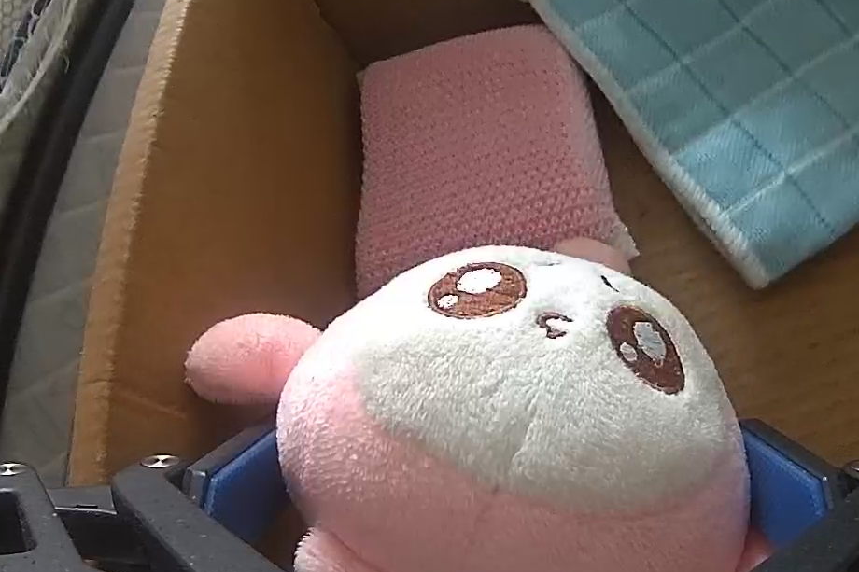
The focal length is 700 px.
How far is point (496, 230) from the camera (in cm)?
19.8
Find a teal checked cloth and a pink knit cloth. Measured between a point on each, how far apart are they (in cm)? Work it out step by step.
Teal checked cloth: pixel (788, 38), depth ≈ 21.5 cm
Pink knit cloth: pixel (478, 147), depth ≈ 21.0 cm
Offset across the image ≈ 11.0 cm
Depth offset = 21.5 - 21.0 = 0.5 cm
Straight-line distance = √(offset across the image² + depth offset²) = √(11.0² + 0.5²) = 11.0 cm
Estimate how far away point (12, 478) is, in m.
0.075
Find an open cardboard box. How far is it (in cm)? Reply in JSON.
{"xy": [142, 168], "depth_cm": 13.5}
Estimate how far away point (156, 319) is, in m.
0.127
